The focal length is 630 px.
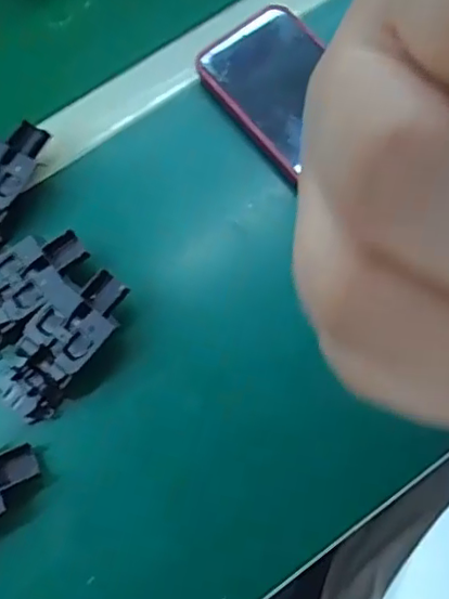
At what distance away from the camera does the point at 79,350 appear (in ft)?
1.237

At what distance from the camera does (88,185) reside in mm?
442

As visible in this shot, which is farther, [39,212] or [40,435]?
[39,212]

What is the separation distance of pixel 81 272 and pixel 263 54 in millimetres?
193

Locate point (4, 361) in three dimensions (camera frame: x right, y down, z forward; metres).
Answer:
(-0.138, 0.039, 0.405)

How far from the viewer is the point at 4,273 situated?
1.280 ft

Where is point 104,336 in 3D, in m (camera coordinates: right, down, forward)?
(-0.071, 0.021, 0.376)

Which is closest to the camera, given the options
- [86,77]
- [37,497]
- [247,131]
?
[37,497]

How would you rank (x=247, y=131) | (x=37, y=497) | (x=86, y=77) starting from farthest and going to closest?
(x=86, y=77), (x=247, y=131), (x=37, y=497)

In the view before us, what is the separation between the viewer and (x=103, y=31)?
1.747 feet

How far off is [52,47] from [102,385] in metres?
0.322

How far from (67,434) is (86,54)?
0.339 m

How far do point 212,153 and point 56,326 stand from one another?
0.160 m

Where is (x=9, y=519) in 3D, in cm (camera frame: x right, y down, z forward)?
(-12.4, 12.7, 37.4)

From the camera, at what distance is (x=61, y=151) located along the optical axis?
0.436m

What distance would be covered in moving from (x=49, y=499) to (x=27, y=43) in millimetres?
388

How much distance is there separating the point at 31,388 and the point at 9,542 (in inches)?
3.43

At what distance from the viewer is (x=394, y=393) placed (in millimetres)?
126

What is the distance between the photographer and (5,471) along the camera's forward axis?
0.372 meters

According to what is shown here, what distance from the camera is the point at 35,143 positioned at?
16.34 inches

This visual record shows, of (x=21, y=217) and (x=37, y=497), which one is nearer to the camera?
(x=37, y=497)

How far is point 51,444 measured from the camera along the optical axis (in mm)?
388

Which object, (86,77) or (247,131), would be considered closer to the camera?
(247,131)
